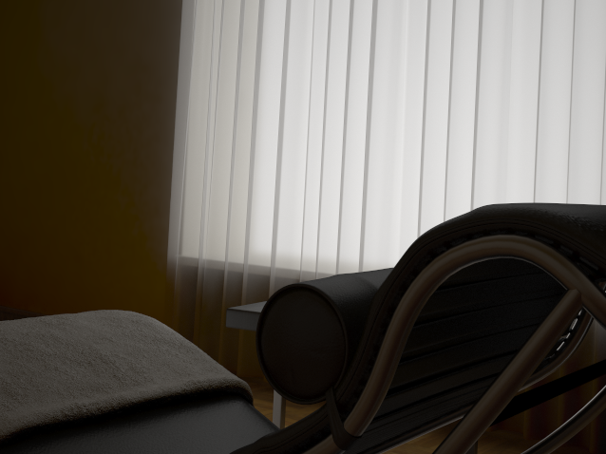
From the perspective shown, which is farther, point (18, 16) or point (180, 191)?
point (18, 16)

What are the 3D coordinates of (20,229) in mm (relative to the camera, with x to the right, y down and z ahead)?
(-1490, 7, 4601)

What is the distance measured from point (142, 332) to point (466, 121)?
1.48 metres

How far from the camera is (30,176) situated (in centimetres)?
455

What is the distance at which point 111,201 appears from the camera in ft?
13.5

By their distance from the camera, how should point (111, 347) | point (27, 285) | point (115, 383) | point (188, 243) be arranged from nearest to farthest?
point (115, 383) → point (111, 347) → point (188, 243) → point (27, 285)

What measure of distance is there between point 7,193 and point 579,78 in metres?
3.27

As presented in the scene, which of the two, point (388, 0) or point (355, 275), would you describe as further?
point (388, 0)

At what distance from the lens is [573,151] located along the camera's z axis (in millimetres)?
2544

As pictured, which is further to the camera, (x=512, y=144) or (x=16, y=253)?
(x=16, y=253)

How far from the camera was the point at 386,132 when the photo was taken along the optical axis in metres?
3.00

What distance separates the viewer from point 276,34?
3357 millimetres

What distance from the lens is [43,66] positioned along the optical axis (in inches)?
177

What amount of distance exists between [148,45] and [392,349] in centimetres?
338

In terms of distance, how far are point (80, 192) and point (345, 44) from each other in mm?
1776

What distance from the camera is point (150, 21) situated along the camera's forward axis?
3.95 metres

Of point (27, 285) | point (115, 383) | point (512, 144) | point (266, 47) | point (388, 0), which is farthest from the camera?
point (27, 285)

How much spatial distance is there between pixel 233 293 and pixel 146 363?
1.82 meters

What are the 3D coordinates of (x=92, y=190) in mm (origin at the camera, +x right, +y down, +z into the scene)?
(-1028, -184, 4221)

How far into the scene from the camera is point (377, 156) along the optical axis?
3.03 m

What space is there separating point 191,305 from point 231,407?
6.73 ft

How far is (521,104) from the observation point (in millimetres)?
2699

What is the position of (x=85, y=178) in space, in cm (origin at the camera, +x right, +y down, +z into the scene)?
(-108, -25, 426)
